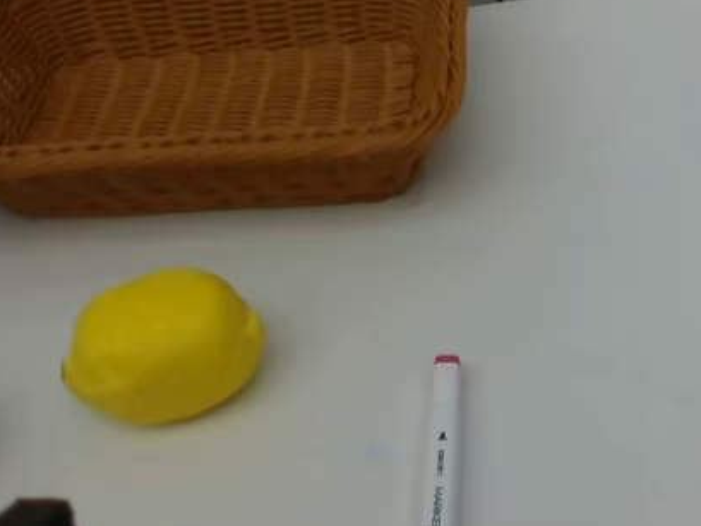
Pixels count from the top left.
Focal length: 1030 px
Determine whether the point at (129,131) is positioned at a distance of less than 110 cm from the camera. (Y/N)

Y.

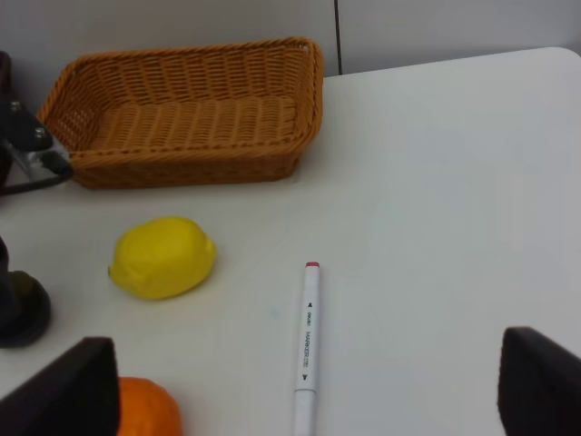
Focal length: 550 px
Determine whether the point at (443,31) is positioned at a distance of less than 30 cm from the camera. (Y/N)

N.

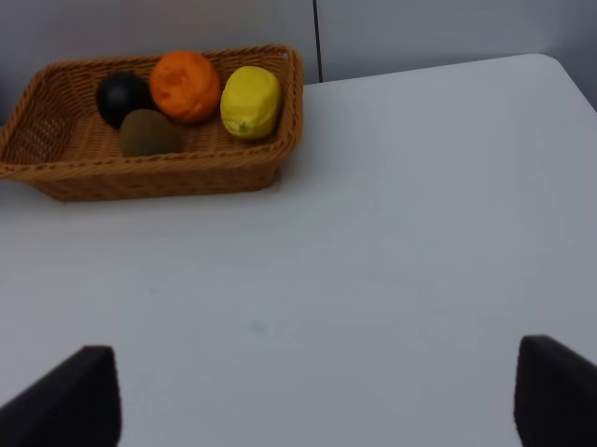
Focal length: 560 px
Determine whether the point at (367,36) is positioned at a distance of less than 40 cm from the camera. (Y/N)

N.

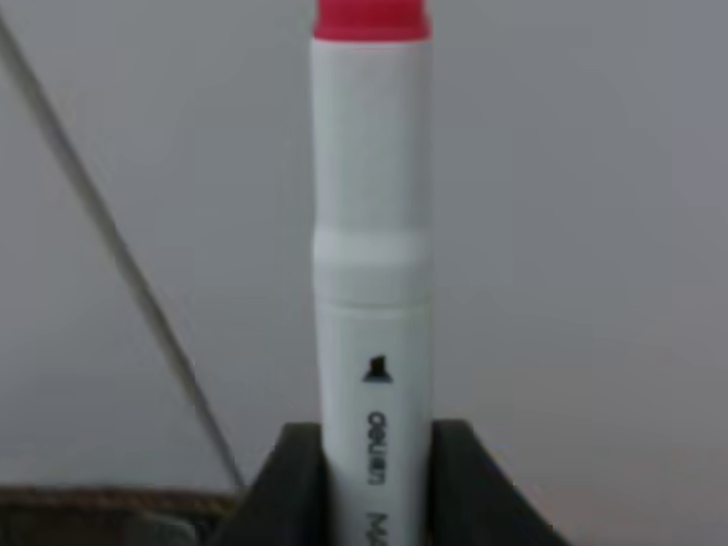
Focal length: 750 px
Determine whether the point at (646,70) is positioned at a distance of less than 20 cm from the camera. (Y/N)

N.

